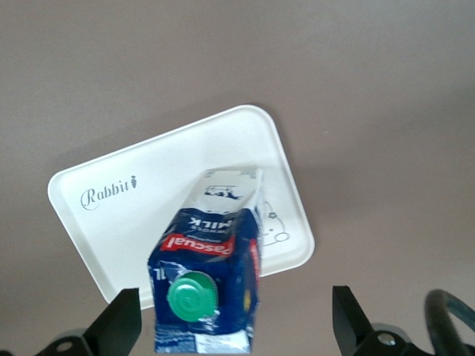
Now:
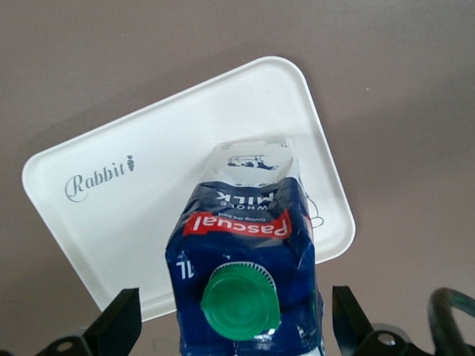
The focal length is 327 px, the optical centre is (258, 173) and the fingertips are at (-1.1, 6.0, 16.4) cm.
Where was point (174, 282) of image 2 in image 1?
[153, 281]
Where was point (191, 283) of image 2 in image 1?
[163, 283]
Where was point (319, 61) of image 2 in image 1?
[287, 109]
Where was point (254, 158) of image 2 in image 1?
[226, 188]
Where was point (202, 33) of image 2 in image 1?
[193, 83]
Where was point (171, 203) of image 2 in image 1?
[165, 214]
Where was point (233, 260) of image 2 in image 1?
[190, 270]
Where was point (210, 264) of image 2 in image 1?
[176, 271]
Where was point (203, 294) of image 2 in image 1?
[169, 291]
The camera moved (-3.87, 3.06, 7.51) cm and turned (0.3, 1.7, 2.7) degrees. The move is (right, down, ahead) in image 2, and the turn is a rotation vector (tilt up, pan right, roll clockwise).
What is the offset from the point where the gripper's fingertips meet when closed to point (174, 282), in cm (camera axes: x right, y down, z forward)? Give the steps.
Same point in image 1: (153, 281)
Lens distortion: small
Corrected for the turn = (153, 281) rotated by (-0.3, -1.7, -2.7) degrees = (147, 289)
Shift in x = 147 − 174 = -27 px
Pixels from centre = 147 − 258 = -111 px
Depth = (focal length × move right − pixels from centre × move ahead) / shift = (327 × (-3.87) − (-111) × 7.51) / (-27) = (-1265.49 − (-833.61)) / (-27) = -431.88 / (-27) = 16.0 cm
Right of the camera = (x − centre x) × depth / focal length = (174 − 258) × 16.0 / 327 = -4.1 cm
Down from the camera = (y − centre y) × depth / focal length = (282 − 173) × 16.0 / 327 = 5.3 cm
Offset = (right, down, depth) − fingertips = (-4.1, 5.3, 16.0) − (-1.1, 6.0, 16.4) = (-3.0, -0.7, -0.4) cm
Between the fingers? maybe
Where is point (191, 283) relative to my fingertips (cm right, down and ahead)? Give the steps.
Same point in image 1: (163, 283)
Lens distortion: small
Corrected for the turn = (163, 283) rotated by (-0.3, -1.7, -2.7) degrees = (158, 291)
Shift in x = 158 − 191 = -33 px
Pixels from centre = 158 − 258 = -100 px
Depth = (focal length × move right − pixels from centre × move ahead) / shift = (327 × (-3.87) − (-100) × 7.51) / (-33) = (-1265.49 − (-751)) / (-33) = -514.49 / (-33) = 15.6 cm
Right of the camera = (x − centre x) × depth / focal length = (191 − 258) × 15.6 / 327 = -3.2 cm
Down from the camera = (y − centre y) × depth / focal length = (283 − 173) × 15.6 / 327 = 5.2 cm
Offset = (right, down, depth) − fingertips = (-3.2, 5.2, 15.6) − (-1.1, 6.0, 16.4) = (-2.1, -0.8, -0.8) cm
Between the fingers? maybe
